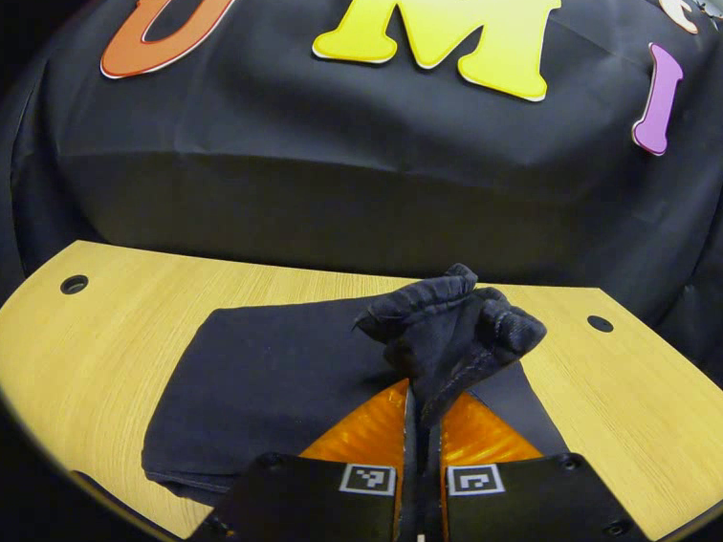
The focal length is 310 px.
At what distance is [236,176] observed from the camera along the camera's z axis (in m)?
0.38

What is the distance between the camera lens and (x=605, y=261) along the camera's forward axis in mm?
513

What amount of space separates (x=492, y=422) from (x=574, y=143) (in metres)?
0.49

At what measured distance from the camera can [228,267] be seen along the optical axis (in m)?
0.44

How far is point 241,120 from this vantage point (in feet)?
1.11

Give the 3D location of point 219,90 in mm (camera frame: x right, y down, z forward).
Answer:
(-209, -262, 310)

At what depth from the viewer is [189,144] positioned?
13.53 inches

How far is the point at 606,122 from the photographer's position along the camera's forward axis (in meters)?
0.34

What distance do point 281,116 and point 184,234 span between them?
9.73 inches

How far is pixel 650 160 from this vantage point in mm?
374

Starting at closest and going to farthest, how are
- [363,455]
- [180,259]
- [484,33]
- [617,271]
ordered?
[363,455], [484,33], [180,259], [617,271]

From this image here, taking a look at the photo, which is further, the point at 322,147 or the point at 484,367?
the point at 322,147

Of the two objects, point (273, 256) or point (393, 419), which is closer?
point (393, 419)

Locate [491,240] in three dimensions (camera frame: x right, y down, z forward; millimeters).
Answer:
(208, -56, 460)

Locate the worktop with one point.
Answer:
(107, 342)

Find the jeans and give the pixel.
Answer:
[271, 379]

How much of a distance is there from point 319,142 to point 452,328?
33.7cm

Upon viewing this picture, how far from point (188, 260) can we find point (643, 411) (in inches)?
27.06

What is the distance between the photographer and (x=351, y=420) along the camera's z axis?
0.11 meters
